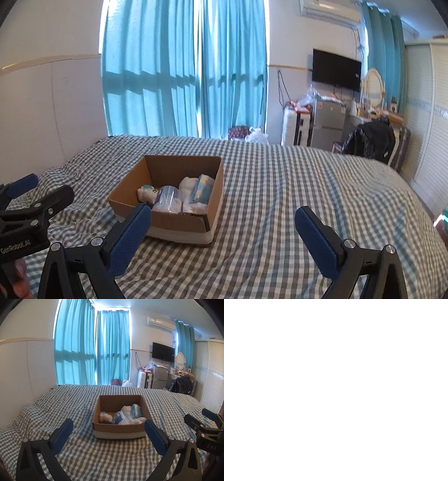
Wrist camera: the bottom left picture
Between the blue-and-white packet at pixel (136,410) and the grey-and-white checked blanket at pixel (98,457), the lens is nearest to the grey-and-white checked blanket.
The range from the camera to the small white plush toy at pixel (105,417) is 0.38 m.
Between the blue label at pixel (121,419) and the cardboard box at pixel (119,429), the one more in the foreground is the cardboard box.
Measured from the camera, the closer of the spot at pixel (69,393) and the spot at pixel (112,429) is the spot at pixel (112,429).
